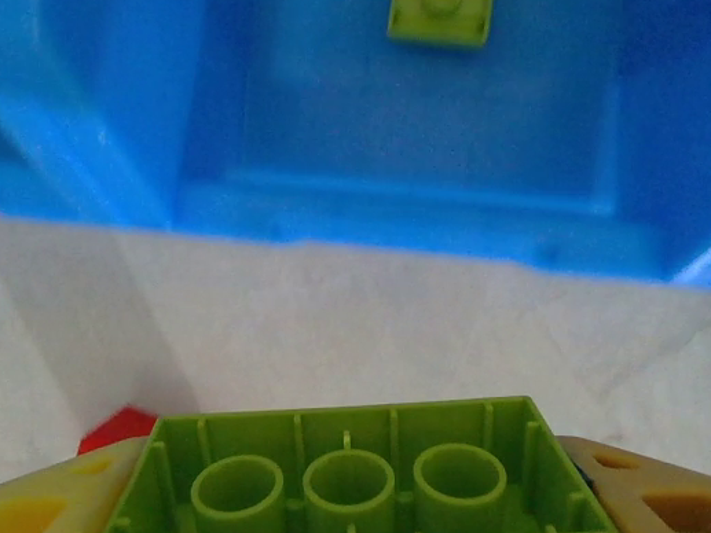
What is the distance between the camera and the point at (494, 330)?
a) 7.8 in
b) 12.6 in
a

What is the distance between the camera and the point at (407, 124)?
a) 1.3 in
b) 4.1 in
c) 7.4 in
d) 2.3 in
c

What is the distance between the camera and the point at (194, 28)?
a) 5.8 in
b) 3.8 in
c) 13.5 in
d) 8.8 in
a

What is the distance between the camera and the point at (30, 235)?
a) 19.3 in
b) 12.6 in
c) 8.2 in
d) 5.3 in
c

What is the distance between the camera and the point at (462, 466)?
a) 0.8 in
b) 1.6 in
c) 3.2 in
c

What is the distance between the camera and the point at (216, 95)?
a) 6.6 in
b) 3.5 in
a

